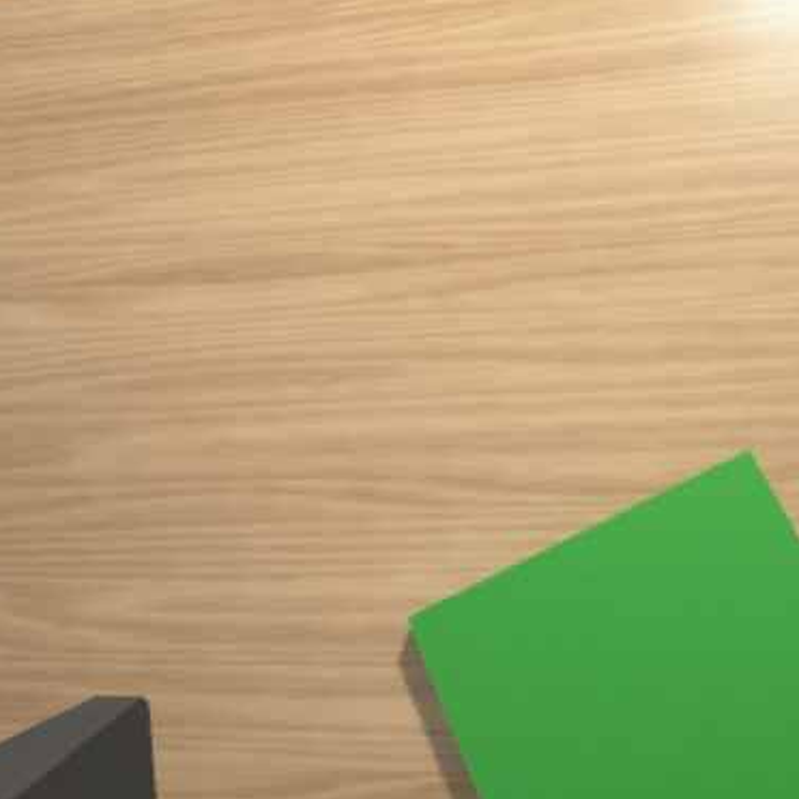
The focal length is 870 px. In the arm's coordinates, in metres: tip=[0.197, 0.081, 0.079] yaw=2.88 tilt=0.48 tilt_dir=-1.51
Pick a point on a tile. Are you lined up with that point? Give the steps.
Tile: at (673, 722)
Spot straight below the gripper: (606, 705)
Offset right in the picture ≈ 0.016 m
Offset up in the picture ≈ -0.004 m
Picture right, in the arm's axes = (cos(yaw), sin(yaw)) = (cos(2.88), sin(2.88)) = (-0.966, 0.259)
Picture up, in the arm's axes = (-sin(yaw), cos(yaw)) = (-0.259, -0.966)
Move = offset right × picture right + offset up × picture up = 0.016 × (-0.966, 0.259) + (-0.004) × (-0.259, -0.966) = (-0.014, 0.008) m
Target = tip + move = (0.197, 0.081) + (-0.014, 0.008) = (0.183, 0.089) m
Length of the move = √((-0.014)² + 0.008²) = 0.016 m
Lined up (within 0.02 m)? 0.016 < 0.02, so yes
